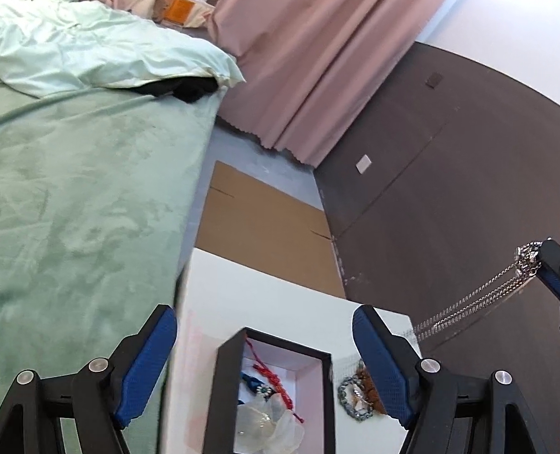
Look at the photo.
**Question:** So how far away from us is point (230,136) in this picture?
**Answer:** 1.62 meters from the camera.

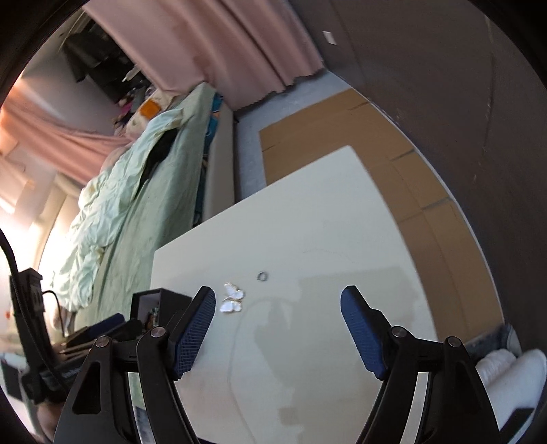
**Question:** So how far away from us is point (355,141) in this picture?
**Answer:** 0.82 meters from the camera.

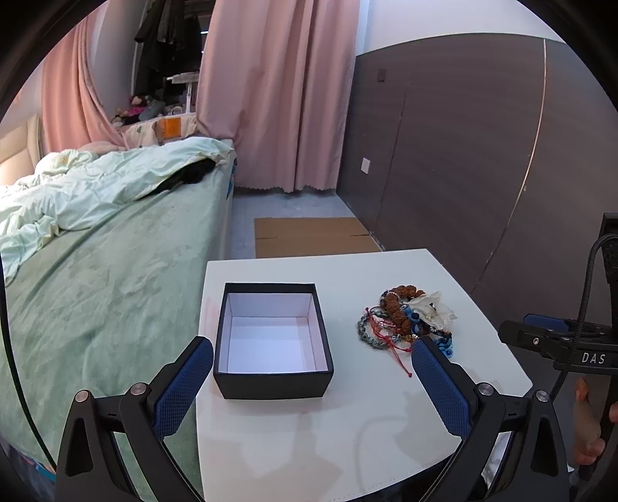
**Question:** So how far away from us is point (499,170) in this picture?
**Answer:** 0.52 meters from the camera.

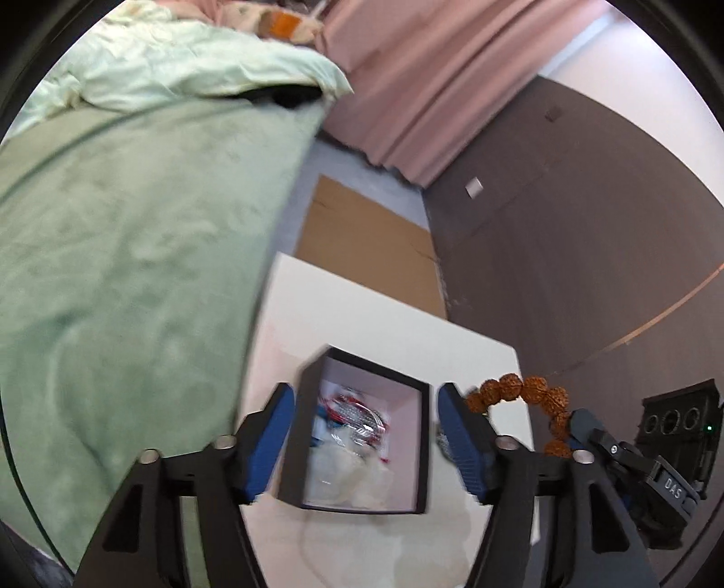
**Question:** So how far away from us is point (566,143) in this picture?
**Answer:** 0.76 meters from the camera.

